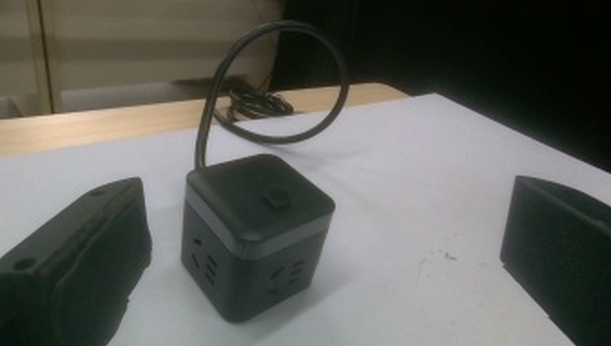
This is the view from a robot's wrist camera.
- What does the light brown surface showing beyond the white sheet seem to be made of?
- It seems to be made of wood.
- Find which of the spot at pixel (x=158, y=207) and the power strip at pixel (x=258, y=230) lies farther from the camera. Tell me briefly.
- I think the spot at pixel (x=158, y=207).
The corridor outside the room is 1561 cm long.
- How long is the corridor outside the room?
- The corridor outside the room is 1561 cm long.
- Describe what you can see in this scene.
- A black cube-shaped power outlet with a grey band stands on a white surface, and its black cord loops up and back to a coiled bundle behind it. Two dark gripper jaws come in from the left and right sides. Behind the table there are pale panels on the left and a dark area on the right.
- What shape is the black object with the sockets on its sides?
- A cube with rounded edges
